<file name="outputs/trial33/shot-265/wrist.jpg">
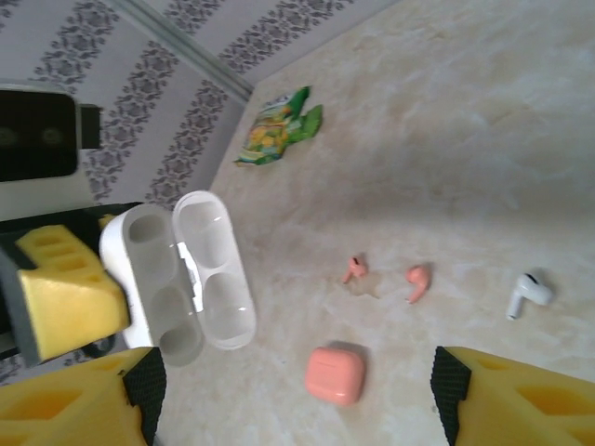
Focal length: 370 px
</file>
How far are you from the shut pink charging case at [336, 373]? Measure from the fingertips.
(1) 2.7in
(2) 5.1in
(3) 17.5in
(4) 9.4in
(4)

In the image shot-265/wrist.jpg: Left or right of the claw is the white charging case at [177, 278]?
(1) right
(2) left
(2)

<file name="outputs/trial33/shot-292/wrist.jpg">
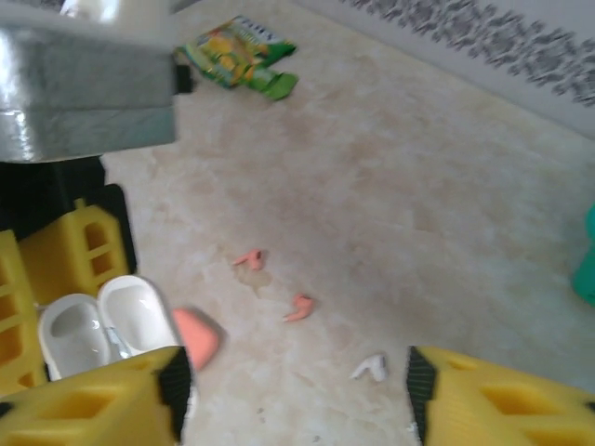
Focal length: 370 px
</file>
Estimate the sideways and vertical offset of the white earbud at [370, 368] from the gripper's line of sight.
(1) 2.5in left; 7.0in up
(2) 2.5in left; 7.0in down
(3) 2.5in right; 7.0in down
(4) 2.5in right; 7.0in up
(3)

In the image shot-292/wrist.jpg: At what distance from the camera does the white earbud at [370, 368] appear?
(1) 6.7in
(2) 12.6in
(2)

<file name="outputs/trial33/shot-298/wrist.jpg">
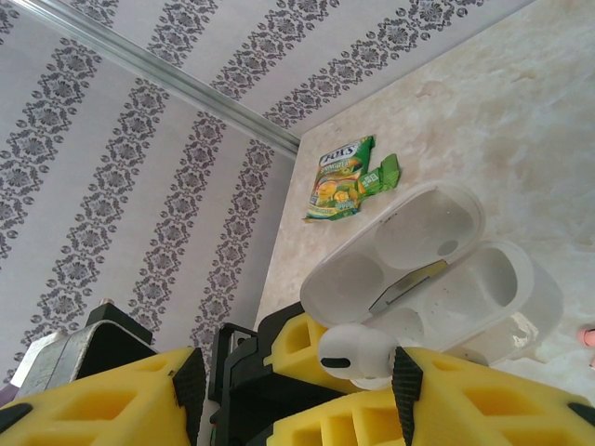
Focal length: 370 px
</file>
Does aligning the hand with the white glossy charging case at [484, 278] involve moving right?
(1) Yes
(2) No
(1)

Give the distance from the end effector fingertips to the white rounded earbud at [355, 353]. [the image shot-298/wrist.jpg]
0.6in.

